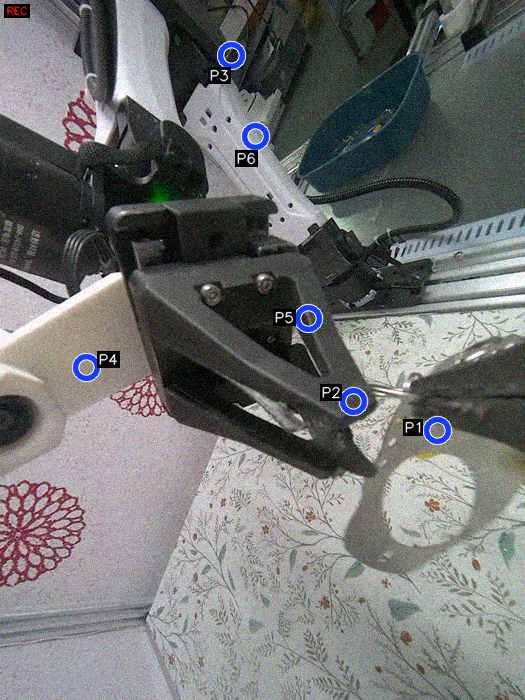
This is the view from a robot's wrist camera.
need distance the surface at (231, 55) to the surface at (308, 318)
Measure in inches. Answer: 16.2 inches.
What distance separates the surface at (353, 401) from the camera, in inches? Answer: 3.3 inches.
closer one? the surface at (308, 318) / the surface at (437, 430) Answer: The surface at (308, 318).
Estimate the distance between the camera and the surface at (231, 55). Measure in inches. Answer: 15.1 inches.
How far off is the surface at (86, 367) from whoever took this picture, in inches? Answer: 4.6 inches.
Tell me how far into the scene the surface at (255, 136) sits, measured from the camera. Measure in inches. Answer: 15.8 inches.
